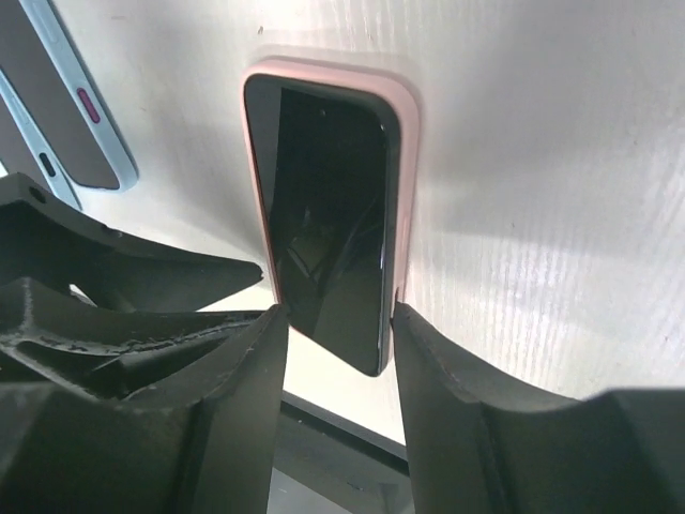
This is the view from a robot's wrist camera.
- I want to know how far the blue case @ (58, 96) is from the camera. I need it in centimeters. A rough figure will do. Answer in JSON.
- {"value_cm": 23}
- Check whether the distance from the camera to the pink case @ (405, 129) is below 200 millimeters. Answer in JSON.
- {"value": true}
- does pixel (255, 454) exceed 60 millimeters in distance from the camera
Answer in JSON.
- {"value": true}
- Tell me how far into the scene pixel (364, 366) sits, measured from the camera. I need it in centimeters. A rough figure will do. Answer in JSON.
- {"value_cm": 22}
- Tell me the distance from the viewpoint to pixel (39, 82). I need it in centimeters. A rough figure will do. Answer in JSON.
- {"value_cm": 24}
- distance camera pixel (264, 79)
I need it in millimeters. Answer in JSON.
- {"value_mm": 153}
